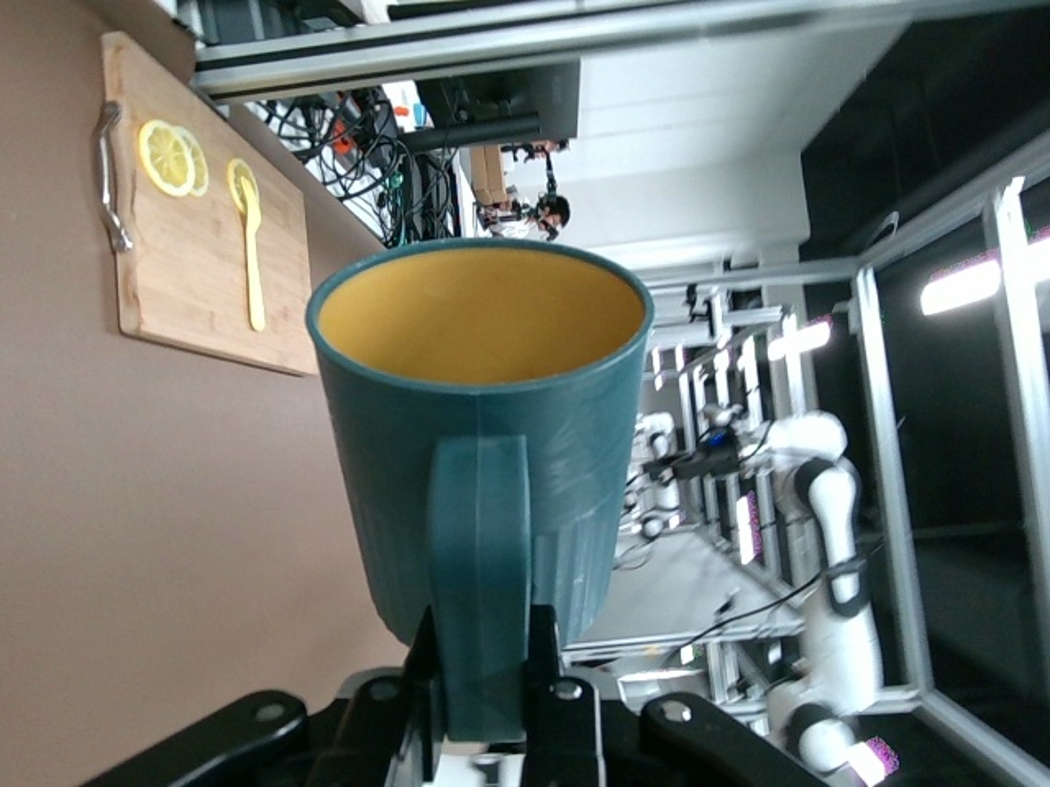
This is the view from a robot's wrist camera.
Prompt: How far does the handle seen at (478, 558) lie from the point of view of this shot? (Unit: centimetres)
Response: 10.7

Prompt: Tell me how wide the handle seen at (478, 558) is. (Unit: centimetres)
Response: 1.7

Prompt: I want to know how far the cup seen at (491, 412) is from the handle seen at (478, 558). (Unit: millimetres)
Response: 27

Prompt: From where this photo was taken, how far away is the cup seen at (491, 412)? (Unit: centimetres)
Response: 11.8

